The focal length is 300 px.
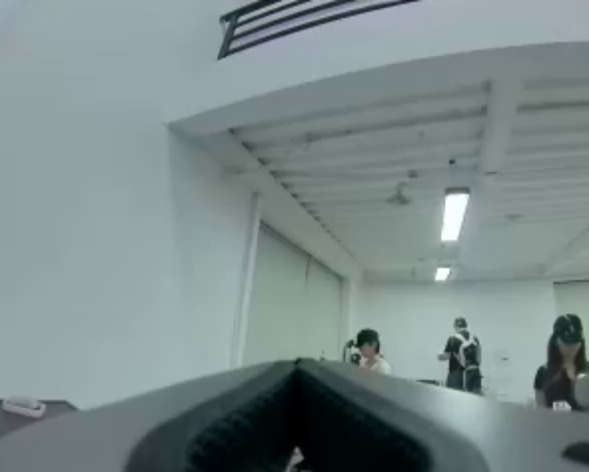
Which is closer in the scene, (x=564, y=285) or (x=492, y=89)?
(x=492, y=89)

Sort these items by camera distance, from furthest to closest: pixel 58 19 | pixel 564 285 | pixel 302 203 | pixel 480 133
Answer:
pixel 564 285 > pixel 302 203 > pixel 480 133 > pixel 58 19

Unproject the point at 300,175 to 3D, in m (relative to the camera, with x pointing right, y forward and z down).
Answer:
(0.054, 2.639, -0.544)

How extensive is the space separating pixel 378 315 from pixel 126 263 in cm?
512.7

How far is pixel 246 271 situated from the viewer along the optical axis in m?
2.445

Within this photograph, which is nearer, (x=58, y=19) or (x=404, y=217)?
(x=58, y=19)

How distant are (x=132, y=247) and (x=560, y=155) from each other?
3.014m

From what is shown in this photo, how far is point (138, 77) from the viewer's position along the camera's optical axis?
4.738 feet

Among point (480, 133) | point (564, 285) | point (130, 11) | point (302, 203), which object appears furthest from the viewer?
point (564, 285)

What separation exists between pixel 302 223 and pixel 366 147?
1429 mm

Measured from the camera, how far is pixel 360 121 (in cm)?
187.7

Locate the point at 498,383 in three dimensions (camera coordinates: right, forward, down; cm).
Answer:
(367.7, 462.1, 270.8)

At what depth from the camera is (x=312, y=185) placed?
280.2cm

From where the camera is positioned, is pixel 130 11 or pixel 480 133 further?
pixel 480 133

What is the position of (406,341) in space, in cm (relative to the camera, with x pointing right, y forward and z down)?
(210.5, 538.7, 199.8)

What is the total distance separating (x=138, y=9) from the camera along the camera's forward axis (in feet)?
4.488

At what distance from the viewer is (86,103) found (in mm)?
1174

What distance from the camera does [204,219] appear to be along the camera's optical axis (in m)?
2.004

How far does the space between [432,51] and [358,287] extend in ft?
17.009

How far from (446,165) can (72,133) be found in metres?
2.494

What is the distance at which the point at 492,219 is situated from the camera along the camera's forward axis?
3.041 m

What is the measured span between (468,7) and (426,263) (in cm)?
447.4

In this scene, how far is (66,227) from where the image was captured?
3.703ft
